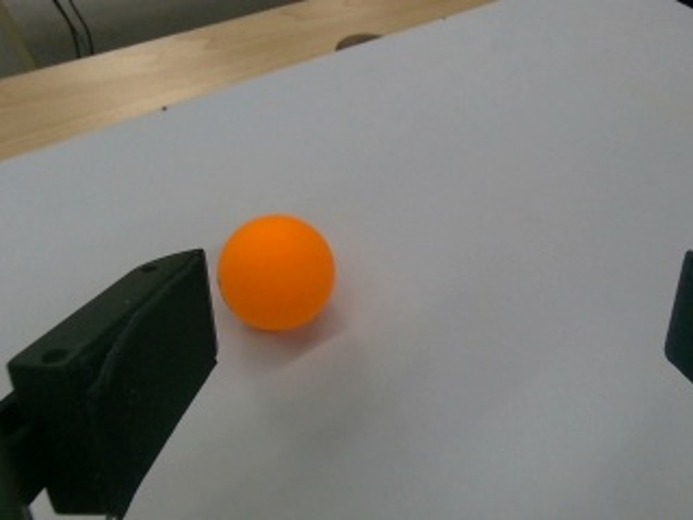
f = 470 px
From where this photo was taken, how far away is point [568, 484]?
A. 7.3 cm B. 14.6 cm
B
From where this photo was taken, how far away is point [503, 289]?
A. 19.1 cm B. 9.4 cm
A
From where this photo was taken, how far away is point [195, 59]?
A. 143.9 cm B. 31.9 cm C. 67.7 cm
B
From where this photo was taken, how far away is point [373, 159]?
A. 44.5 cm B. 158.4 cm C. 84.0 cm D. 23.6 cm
D
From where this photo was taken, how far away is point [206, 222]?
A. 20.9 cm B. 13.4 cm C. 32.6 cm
A
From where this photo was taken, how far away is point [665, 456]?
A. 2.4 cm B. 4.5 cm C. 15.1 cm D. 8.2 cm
C
